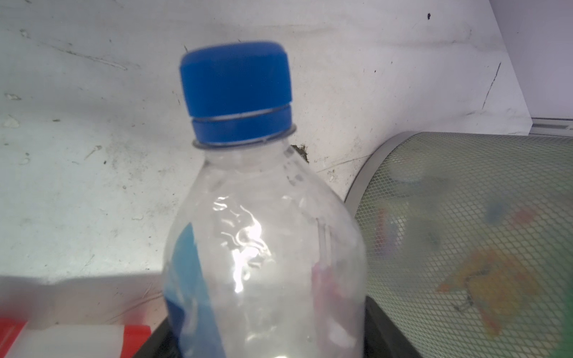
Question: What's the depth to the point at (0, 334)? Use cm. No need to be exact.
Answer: About 10 cm from the camera.

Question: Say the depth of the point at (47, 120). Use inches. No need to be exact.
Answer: 4 in from the camera.

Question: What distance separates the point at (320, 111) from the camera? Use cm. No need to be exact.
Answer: 20 cm from the camera.

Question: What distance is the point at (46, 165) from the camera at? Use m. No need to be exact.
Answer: 0.11 m or so.

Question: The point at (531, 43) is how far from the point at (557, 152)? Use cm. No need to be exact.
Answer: ~33 cm

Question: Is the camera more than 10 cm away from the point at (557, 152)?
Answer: Yes.

